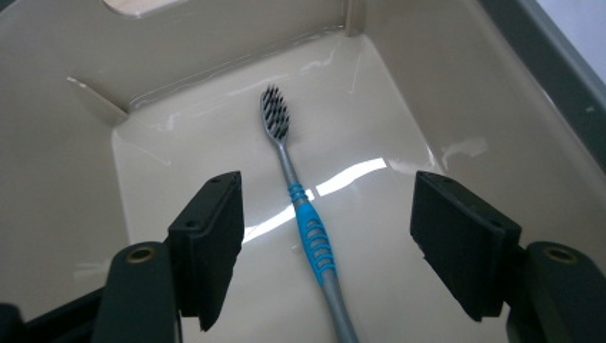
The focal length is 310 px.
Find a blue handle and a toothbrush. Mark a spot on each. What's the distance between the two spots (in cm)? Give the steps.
Blue handle: at (315, 237), depth ≈ 14.7 cm
Toothbrush: at (275, 110), depth ≈ 16.7 cm
Gap across the image ≈ 6.7 cm
Depth gap = 16.7 - 14.7 = 2.0 cm
Straight-line distance = √(gap across the image² + depth gap²) = √(6.7² + 2.0²) = 7.0 cm
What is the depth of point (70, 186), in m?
0.146
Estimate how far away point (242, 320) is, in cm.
15.2
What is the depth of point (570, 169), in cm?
9.3
